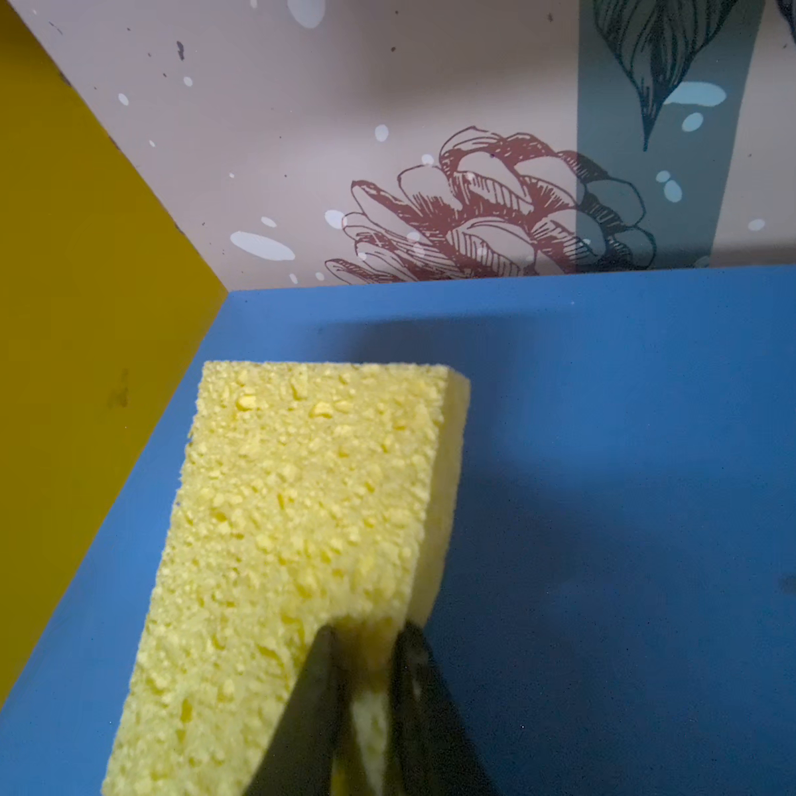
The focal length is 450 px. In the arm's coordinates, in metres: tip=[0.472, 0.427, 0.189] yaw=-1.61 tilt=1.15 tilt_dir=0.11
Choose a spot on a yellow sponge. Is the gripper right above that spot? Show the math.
Yellow sponge: pixel (318, 490)
Where the gripper would land: (368, 648)
Error right in the picture ≈ -0.005 m
Error up in the picture ≈ 0.025 m
Picture right, in the arm's axes = (cos(yaw), sin(yaw)) = (cos(-1.61), sin(-1.61)) = (-0.039, -0.999)
Picture up, in the arm's axes = (-sin(yaw), cos(yaw)) = (0.999, -0.039)
Move = error right × picture right + error up × picture up = -0.005 × (-0.039, -0.999) + 0.025 × (0.999, -0.039) = (0.025, 0.004) m
New position = tip + move = (0.472, 0.427) + (0.025, 0.004) = (0.497, 0.431) m
Distance to move = √(0.025² + 0.004²) = 0.025 m
Lined up (within 0.02 m)? 0.025 ≥ 0.02, so no
